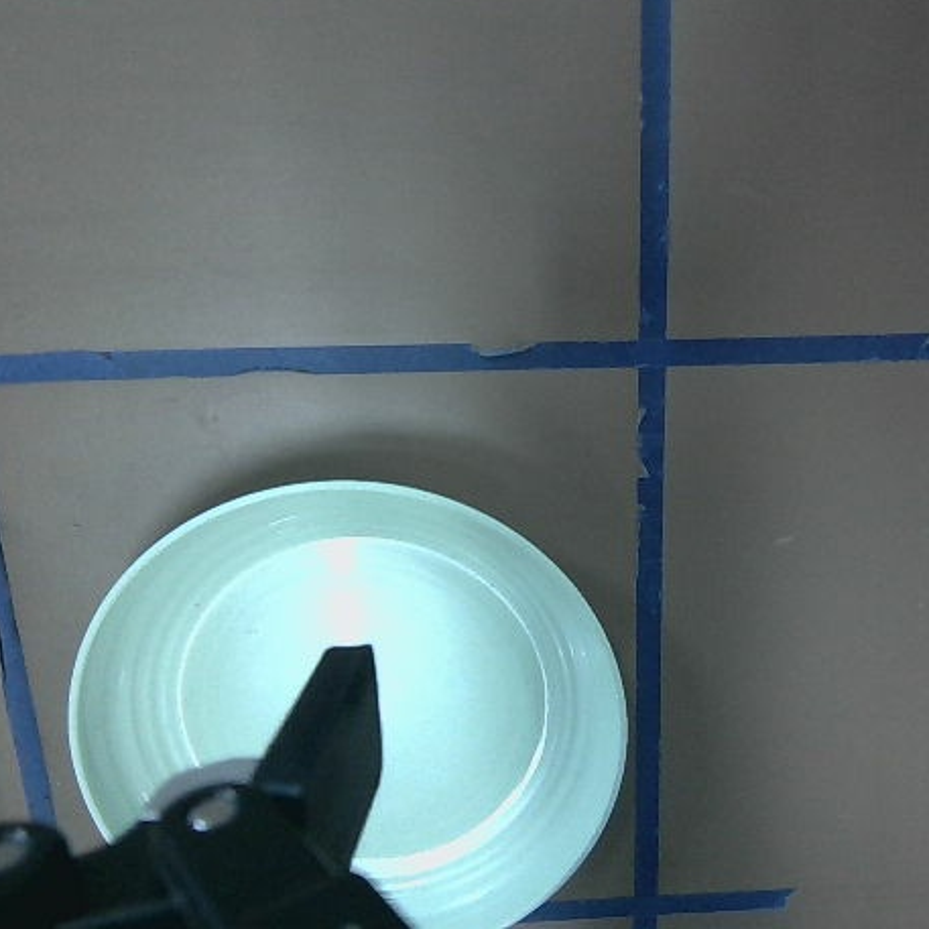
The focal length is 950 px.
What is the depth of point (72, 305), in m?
0.32
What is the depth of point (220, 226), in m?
0.32
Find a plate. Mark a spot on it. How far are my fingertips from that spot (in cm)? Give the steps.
Where the fingertips would meet: at (661, 669), depth: about 15.9 cm
Plate: at (503, 704), depth: about 36.2 cm
Forward = object depth - fingertip depth = 36.2 - 15.9 = 20.3 cm
Right of the fingertips: about -4.6 cm
Down from the fingertips: about 6.3 cm
Straight-line distance = sqrt(forward^2 + right^2 + down^2) = sqrt(20.3^2 + (-4.6)^2 + 6.3^2) = 21.7 cm
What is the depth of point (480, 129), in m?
0.31
